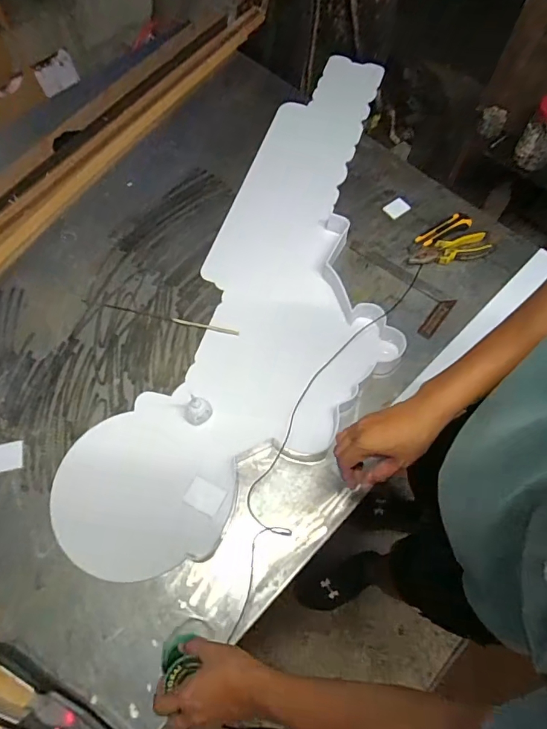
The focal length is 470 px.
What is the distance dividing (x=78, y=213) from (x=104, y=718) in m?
0.96

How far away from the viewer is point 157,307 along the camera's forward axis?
96.7 cm

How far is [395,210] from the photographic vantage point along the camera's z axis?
1.09 metres

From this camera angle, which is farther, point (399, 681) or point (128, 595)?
point (399, 681)

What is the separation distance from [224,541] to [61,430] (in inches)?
14.25

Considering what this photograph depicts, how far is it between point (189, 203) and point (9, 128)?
4.157ft

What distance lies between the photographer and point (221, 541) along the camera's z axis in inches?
30.30

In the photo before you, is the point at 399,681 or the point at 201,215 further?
the point at 399,681

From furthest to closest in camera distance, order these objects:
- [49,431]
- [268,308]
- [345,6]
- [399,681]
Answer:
1. [345,6]
2. [399,681]
3. [268,308]
4. [49,431]

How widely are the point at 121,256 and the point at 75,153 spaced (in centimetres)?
31.5

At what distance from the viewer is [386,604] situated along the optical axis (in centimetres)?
140.8

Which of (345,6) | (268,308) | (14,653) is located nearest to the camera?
(14,653)

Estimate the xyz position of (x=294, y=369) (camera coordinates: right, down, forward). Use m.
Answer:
(0.041, 0.009, 0.914)

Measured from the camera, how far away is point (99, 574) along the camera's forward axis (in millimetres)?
743

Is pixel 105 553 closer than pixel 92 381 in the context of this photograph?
Yes

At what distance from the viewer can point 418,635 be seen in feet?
4.51

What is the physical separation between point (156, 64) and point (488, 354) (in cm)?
121.4

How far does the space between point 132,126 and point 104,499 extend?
95.2 centimetres

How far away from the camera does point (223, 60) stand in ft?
4.38

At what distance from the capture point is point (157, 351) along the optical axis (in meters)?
0.92

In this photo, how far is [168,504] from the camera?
77.9 centimetres

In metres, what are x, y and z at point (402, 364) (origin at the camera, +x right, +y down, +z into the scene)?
(0.252, 0.001, 0.913)

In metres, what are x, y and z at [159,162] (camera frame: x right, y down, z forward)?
(-0.296, -0.526, 1.214)
